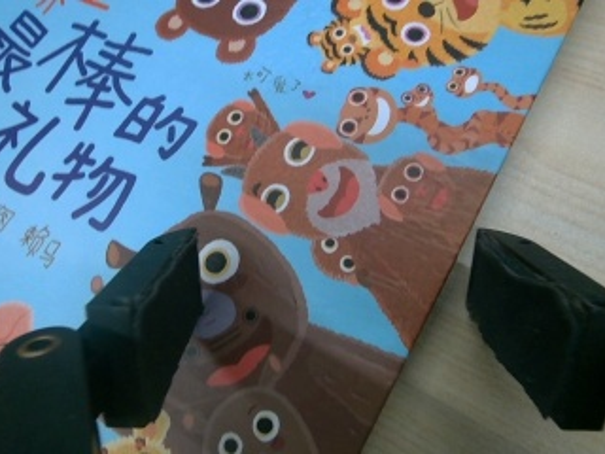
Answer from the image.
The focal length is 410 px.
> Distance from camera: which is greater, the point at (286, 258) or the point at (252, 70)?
For the point at (286, 258) versus the point at (252, 70), the deeper object is the point at (252, 70).
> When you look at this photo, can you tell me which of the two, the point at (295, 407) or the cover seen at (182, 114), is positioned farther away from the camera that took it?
Of the point at (295, 407) and the cover seen at (182, 114), the one sitting further away is the cover seen at (182, 114).
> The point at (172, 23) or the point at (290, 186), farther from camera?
Given the point at (172, 23) and the point at (290, 186), the farther one from the lens is the point at (172, 23).
